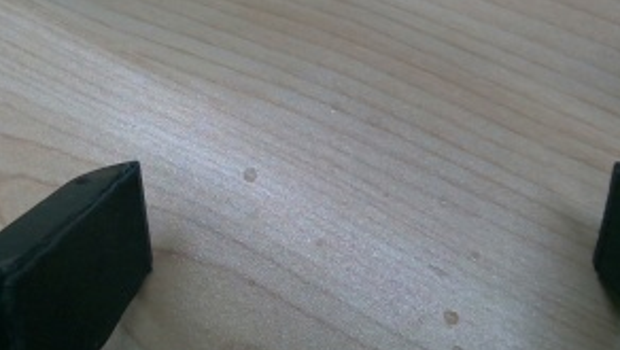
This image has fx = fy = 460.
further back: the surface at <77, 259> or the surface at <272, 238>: the surface at <272, 238>
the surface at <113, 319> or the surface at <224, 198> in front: the surface at <113, 319>
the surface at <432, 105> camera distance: 11 centimetres
